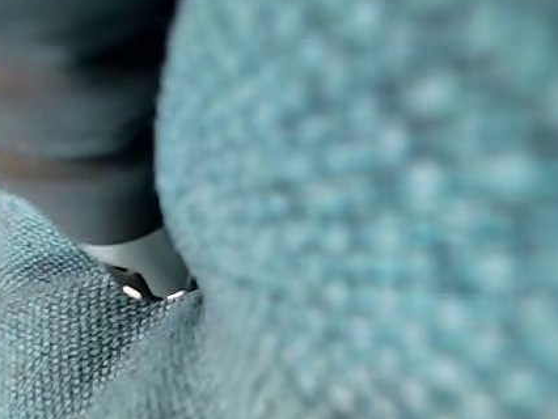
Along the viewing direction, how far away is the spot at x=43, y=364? roughly 9.2cm
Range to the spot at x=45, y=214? roughly 8.5cm
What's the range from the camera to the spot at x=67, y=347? roughly 9.3cm
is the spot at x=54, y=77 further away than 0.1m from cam no
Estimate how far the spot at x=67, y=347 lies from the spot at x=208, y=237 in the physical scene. roughly 4.7cm
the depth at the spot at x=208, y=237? roughly 7.9cm
